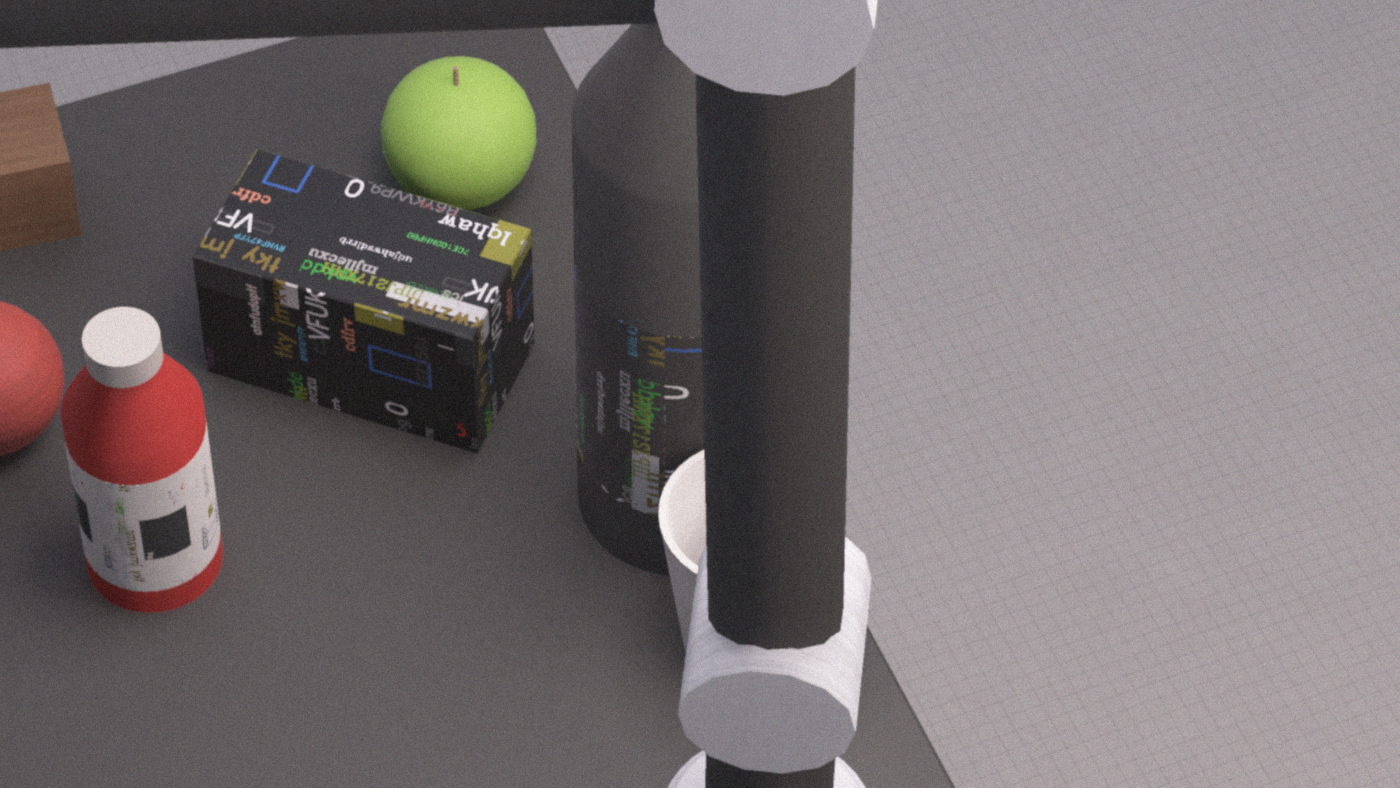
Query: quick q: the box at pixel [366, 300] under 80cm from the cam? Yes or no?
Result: no
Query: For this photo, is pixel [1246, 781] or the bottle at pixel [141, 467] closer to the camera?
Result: the bottle at pixel [141, 467]
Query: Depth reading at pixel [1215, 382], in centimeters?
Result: around 254cm
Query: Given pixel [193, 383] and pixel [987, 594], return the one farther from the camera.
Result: pixel [987, 594]
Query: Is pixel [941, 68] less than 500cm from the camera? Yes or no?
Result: yes
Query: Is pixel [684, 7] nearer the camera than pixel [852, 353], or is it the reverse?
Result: pixel [684, 7]
